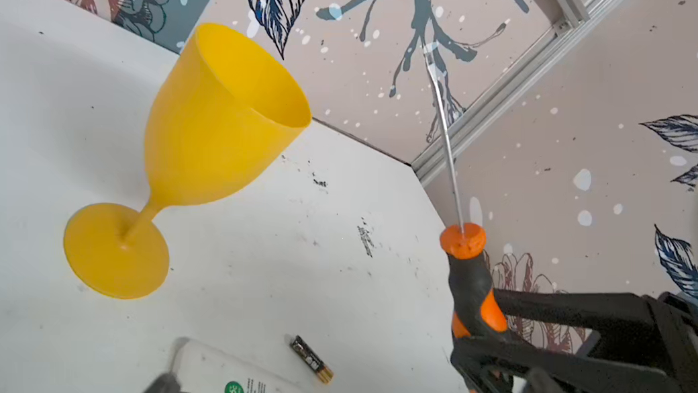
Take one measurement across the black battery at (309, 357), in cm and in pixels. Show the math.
Real span ≈ 4.7 cm
Opposite edges: (292, 338), (330, 380)
Span in pixels = √((330 − 292)² + (380 − 338)²) = 57 px
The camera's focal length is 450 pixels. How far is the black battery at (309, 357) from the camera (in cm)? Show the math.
Distance = focal length × real span / span in pixels = 450 × 4.7 / 57 = 37.1 cm
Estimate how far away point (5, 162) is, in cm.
30.9
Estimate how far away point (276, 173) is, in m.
0.544
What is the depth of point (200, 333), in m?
0.329
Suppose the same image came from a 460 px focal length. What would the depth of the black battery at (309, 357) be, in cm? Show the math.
Distance = focal length × real span / span in pixels = 460 × 4.7 / 57 = 37.9 cm
